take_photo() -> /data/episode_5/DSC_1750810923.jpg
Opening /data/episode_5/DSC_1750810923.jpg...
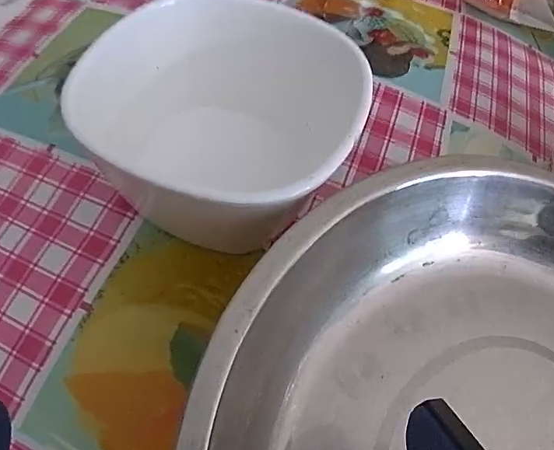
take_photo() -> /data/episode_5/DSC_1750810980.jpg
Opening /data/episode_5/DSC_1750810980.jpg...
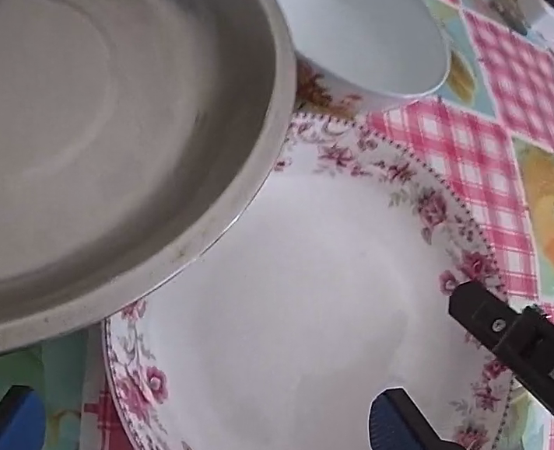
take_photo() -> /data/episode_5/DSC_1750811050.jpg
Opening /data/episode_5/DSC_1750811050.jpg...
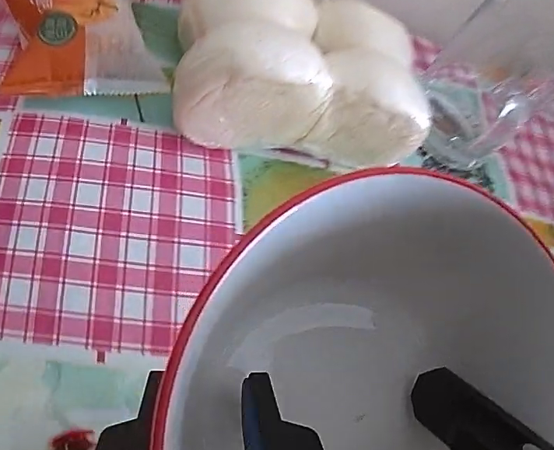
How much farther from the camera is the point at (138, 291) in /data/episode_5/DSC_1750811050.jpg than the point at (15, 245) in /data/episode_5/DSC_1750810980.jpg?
7.1 cm.
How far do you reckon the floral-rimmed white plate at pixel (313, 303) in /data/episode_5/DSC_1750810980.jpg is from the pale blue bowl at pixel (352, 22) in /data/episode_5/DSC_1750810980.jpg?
15.4 cm.
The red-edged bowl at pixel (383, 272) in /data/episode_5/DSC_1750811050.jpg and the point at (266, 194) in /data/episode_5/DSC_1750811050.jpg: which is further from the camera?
The point at (266, 194) in /data/episode_5/DSC_1750811050.jpg.
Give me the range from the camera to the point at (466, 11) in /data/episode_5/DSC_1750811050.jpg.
44.1 cm.
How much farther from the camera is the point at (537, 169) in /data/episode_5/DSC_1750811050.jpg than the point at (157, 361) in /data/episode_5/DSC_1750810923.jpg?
22.8 cm.
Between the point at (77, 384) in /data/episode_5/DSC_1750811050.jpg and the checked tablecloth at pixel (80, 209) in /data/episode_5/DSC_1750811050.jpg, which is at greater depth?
The checked tablecloth at pixel (80, 209) in /data/episode_5/DSC_1750811050.jpg.
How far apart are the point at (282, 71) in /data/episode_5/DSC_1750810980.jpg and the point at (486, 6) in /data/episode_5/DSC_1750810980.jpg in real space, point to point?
32.9 cm.
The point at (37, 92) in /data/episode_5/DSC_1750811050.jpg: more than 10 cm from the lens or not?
Yes.
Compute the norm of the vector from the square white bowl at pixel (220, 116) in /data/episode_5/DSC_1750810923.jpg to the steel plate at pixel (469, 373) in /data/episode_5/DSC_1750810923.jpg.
16.6 cm.
